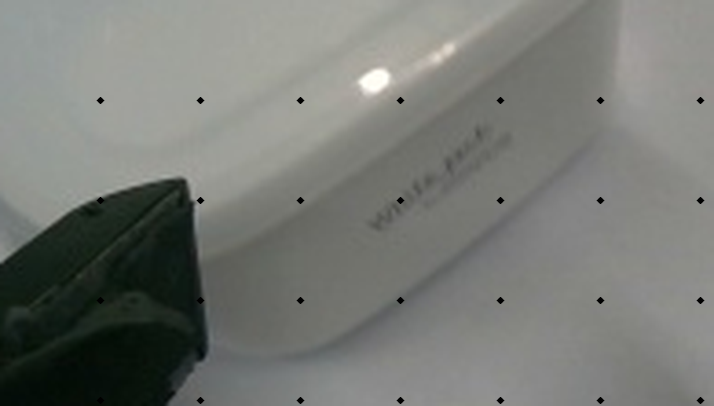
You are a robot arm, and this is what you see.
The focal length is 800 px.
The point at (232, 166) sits 11.6 centimetres from the camera.
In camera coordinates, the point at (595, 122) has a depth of 17.1 centimetres.
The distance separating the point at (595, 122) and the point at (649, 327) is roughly 4.8 centimetres.
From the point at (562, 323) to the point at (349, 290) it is 4.1 centimetres.
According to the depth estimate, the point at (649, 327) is 14.7 centimetres from the camera.
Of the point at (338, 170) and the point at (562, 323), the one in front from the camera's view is the point at (338, 170).
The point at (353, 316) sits 16.0 centimetres from the camera.
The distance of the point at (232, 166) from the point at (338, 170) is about 1.5 centimetres.
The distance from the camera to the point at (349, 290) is 15.5 centimetres.
